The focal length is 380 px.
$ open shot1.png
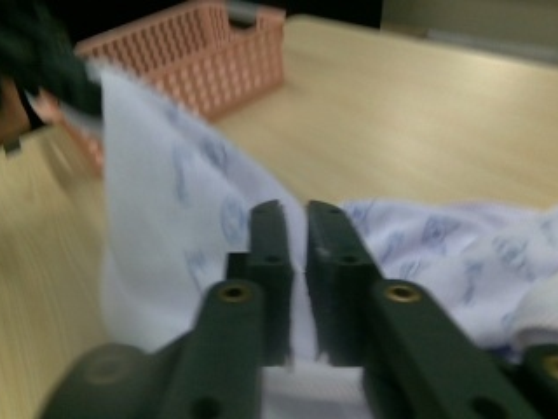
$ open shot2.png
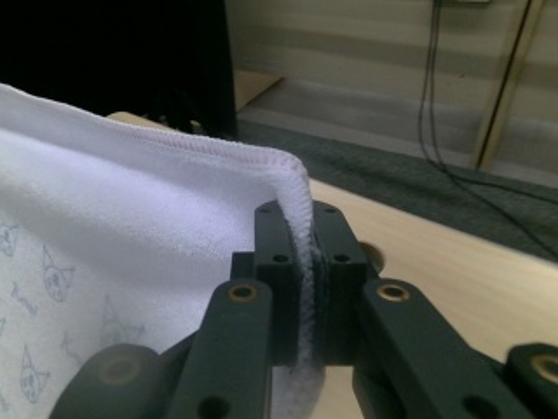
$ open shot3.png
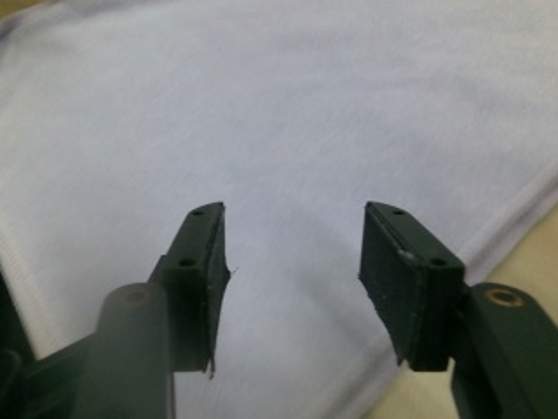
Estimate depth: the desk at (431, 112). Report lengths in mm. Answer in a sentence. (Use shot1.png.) The distance from the camera to the desk at (431, 112) is 401 millimeters.
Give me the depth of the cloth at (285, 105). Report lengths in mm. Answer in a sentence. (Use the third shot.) The cloth at (285, 105) has a depth from the camera of 208 millimeters.
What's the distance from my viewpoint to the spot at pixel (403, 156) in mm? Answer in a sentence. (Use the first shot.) The camera sees the spot at pixel (403, 156) at a depth of 355 millimeters.
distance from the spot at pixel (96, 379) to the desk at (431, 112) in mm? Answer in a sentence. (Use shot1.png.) A straight line from the spot at pixel (96, 379) to the desk at (431, 112) would be 414 millimeters long.
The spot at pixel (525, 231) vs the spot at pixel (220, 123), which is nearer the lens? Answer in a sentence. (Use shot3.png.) Between the spot at pixel (525, 231) and the spot at pixel (220, 123), the lens is nearest to the spot at pixel (525, 231).
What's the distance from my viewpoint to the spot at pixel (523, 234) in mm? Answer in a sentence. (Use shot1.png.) From the lens, the spot at pixel (523, 234) is about 241 millimeters away.
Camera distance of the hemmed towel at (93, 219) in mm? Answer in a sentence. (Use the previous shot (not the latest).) The range from the camera to the hemmed towel at (93, 219) is 158 millimeters.
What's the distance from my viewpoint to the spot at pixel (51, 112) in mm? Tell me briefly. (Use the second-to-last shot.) The depth of the spot at pixel (51, 112) is 162 millimeters.
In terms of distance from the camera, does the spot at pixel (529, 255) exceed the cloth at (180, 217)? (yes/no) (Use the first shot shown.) Yes
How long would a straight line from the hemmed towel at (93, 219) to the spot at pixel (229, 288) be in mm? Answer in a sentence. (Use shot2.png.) The hemmed towel at (93, 219) and the spot at pixel (229, 288) are 112 millimeters apart.
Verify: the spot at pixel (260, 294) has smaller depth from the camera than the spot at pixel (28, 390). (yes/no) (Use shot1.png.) Yes
